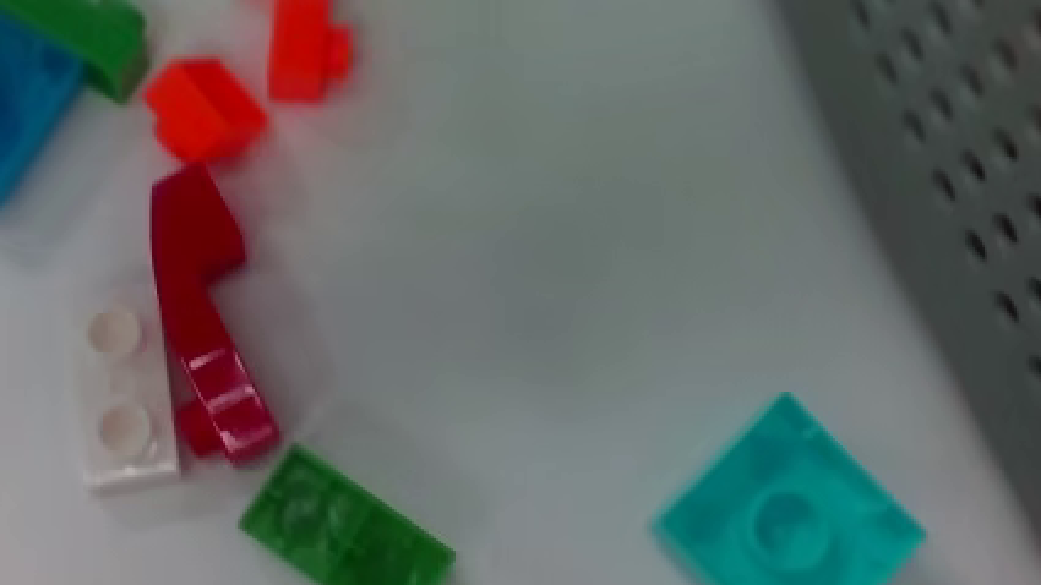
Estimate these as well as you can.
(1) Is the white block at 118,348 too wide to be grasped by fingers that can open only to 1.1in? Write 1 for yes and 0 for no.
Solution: 0
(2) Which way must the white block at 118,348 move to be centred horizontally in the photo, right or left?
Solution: right
